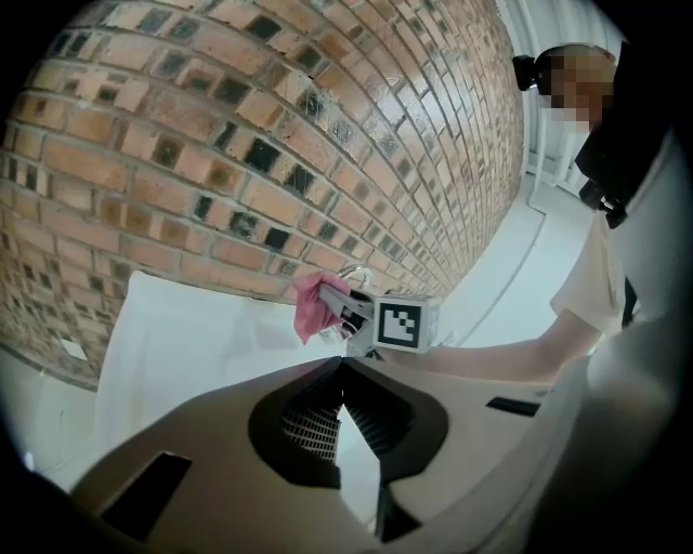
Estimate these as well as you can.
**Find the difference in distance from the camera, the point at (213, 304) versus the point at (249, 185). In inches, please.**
approximately 2.6 in

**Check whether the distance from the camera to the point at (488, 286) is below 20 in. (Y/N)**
N

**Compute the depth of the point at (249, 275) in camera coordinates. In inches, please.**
approximately 13.3 in

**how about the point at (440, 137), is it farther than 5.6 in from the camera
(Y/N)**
Y

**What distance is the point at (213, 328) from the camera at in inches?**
approximately 11.1 in

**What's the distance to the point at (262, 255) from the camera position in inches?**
approximately 12.9 in

